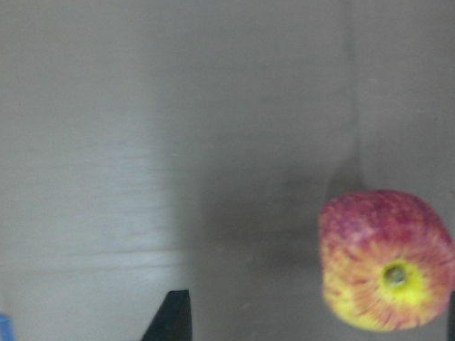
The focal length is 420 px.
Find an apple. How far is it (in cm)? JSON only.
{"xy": [389, 256], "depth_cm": 17.9}
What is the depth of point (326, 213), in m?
0.204
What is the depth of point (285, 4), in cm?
22.9
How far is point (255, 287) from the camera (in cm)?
25.0
